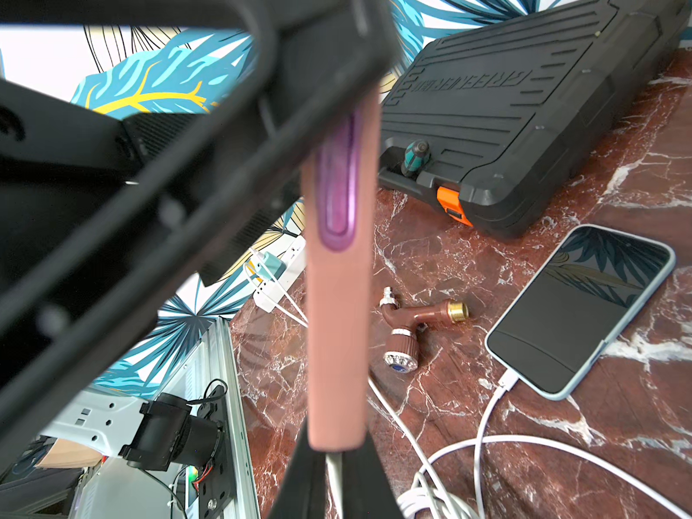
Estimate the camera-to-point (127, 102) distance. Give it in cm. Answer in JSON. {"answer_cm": 49.9}
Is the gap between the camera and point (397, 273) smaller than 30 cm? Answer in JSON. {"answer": false}
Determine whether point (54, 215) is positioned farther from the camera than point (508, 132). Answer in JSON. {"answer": false}
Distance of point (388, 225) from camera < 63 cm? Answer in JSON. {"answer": true}
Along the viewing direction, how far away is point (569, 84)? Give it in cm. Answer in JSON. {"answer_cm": 30.1}
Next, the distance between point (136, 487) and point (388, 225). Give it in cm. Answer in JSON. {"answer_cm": 70.0}
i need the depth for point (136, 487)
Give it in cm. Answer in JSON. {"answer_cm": 57.7}
